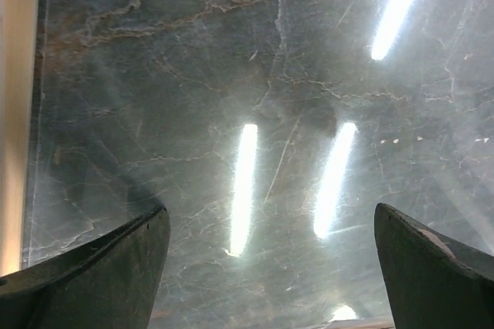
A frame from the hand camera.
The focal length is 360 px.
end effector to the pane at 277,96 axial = 0.7 in
